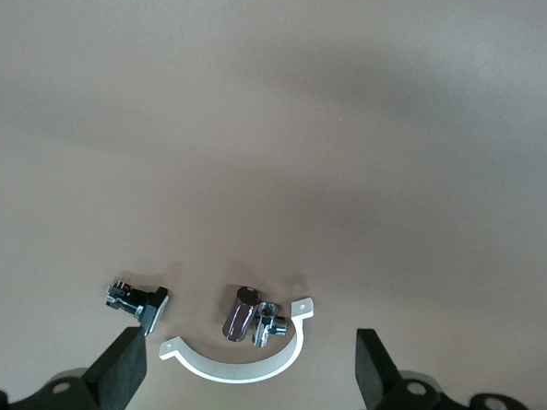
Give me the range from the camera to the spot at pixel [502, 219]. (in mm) 375 millimetres.
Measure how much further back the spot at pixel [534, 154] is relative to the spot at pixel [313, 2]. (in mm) 60 millimetres.
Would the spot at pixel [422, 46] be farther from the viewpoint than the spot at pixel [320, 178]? Nope.
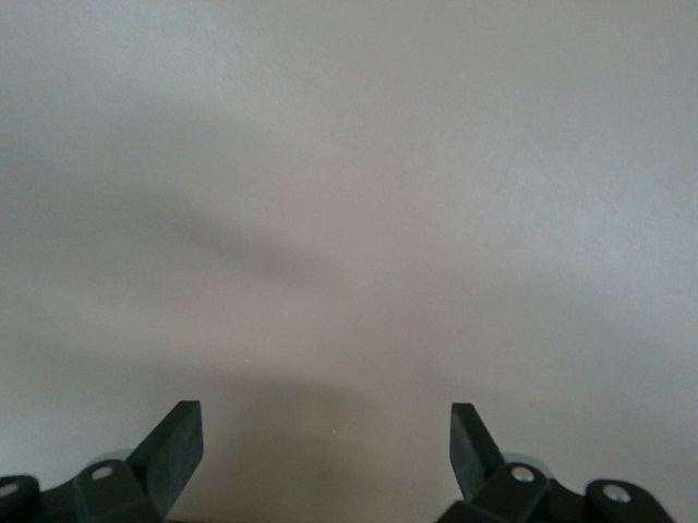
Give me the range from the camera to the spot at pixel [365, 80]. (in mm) 301 millimetres.
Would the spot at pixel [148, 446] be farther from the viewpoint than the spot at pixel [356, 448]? Nope.
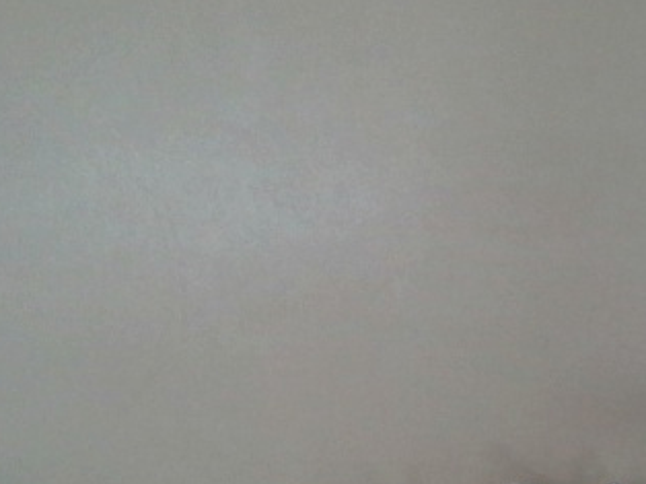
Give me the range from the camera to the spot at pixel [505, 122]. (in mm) 612 millimetres.
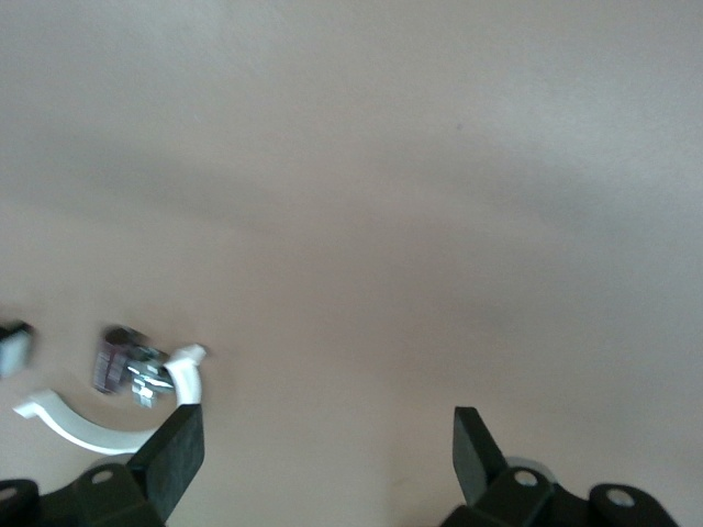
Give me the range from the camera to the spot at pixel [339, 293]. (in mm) 388 millimetres.
